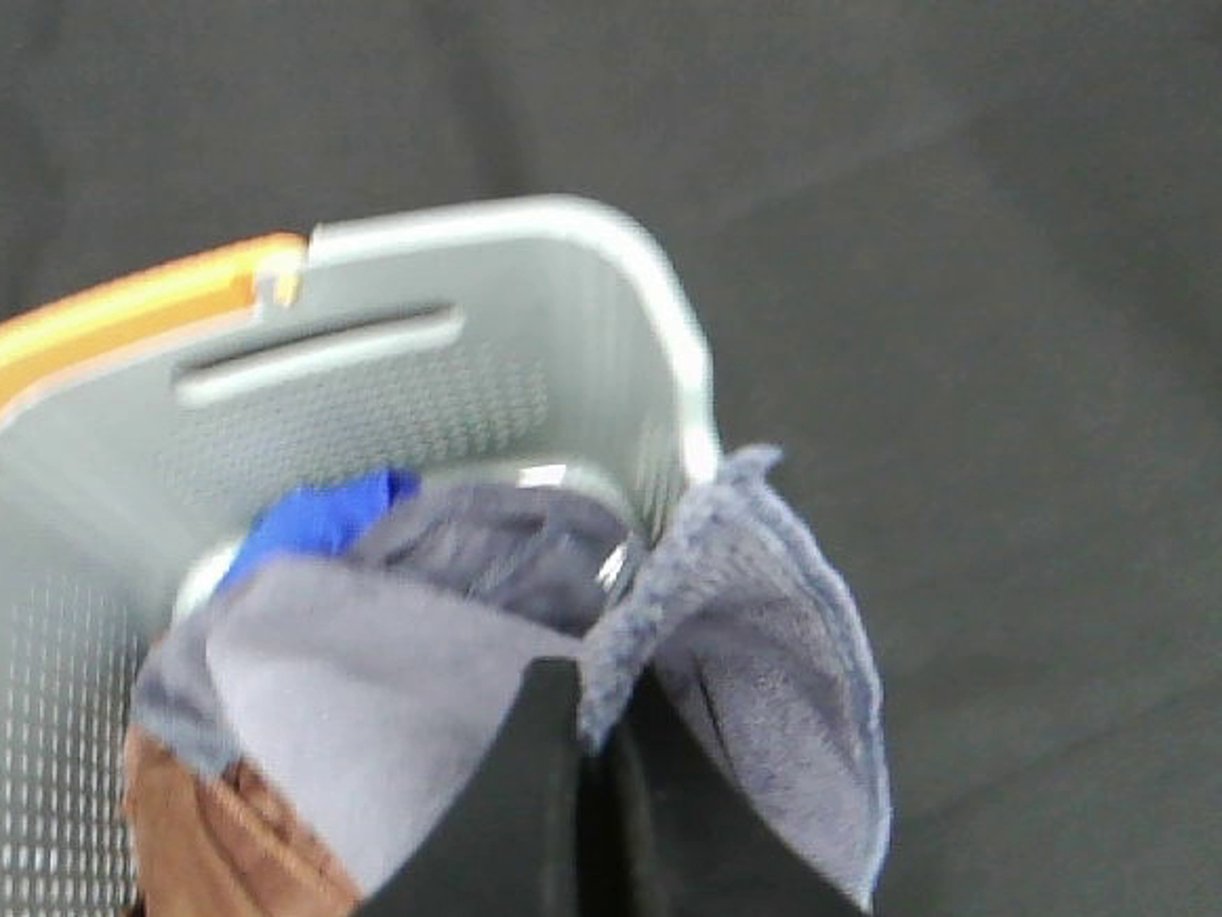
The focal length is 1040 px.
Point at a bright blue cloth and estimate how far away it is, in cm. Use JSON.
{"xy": [314, 520], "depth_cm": 45.8}
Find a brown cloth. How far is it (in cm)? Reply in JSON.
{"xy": [242, 888], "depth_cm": 39.8}
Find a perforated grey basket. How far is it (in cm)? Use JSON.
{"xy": [514, 337], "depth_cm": 41.1}
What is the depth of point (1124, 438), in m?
0.522
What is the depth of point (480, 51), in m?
0.629
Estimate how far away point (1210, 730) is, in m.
0.470
